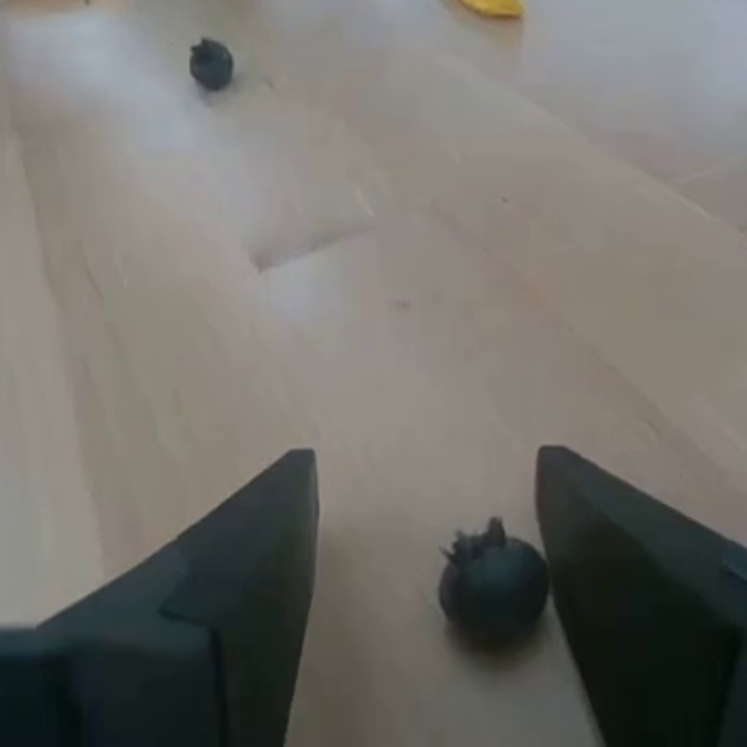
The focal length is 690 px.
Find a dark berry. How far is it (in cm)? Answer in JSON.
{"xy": [494, 584], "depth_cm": 9.0}
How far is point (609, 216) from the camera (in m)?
0.156
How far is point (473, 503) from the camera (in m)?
0.107
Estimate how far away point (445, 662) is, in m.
0.091
